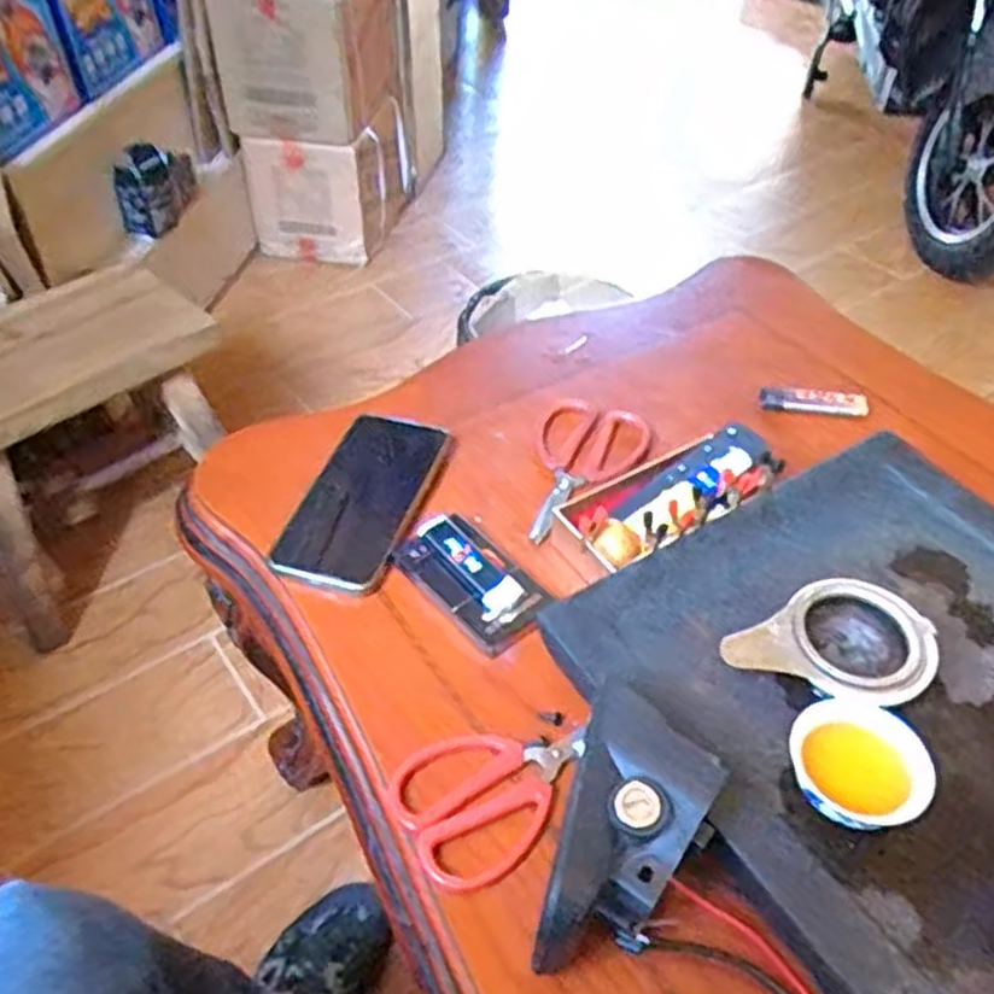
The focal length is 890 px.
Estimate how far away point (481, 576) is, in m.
0.580
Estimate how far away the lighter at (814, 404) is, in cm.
71.2
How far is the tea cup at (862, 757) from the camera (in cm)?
43.6
